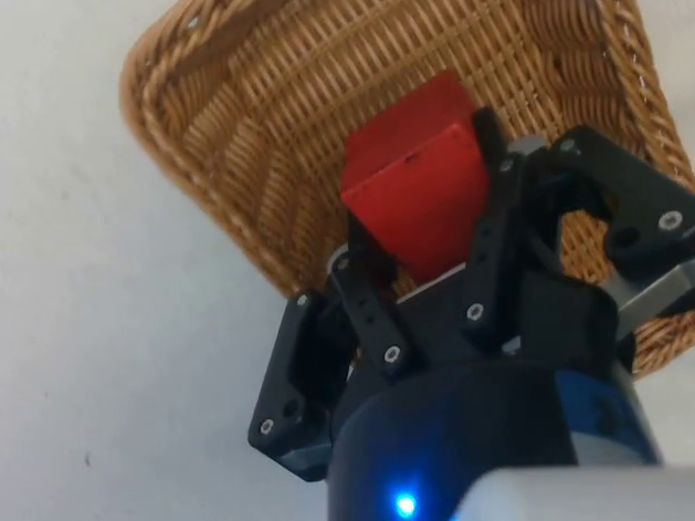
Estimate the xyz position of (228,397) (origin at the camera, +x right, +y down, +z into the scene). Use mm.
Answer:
(-82, 94, 461)

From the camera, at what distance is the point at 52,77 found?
0.321m

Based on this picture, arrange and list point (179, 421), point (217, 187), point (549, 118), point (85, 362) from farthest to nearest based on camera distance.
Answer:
point (179, 421) > point (85, 362) > point (549, 118) > point (217, 187)

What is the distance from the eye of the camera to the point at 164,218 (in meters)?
0.371

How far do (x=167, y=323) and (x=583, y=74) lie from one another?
27.4 centimetres

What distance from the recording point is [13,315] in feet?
1.333

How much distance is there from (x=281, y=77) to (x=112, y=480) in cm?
34.9

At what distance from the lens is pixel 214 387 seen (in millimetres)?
454

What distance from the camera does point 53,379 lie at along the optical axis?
441 mm

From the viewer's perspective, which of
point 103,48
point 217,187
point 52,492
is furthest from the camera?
point 52,492

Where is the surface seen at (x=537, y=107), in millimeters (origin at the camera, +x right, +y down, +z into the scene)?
(93, -75, 333)

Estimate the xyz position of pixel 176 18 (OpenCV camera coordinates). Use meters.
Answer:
(-0.061, -0.086, 0.242)

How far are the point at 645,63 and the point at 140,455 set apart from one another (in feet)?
1.350

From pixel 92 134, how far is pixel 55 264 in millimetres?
89

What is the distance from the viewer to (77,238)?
376 mm

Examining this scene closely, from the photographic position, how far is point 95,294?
0.401 meters

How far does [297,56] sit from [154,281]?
16.5 centimetres

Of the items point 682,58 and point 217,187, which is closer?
point 217,187

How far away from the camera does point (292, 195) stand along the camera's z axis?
0.332 metres

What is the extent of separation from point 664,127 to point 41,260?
0.327 metres

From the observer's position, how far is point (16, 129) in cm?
33.6

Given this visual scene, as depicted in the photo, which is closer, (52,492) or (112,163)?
(112,163)

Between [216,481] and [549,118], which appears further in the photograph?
[216,481]
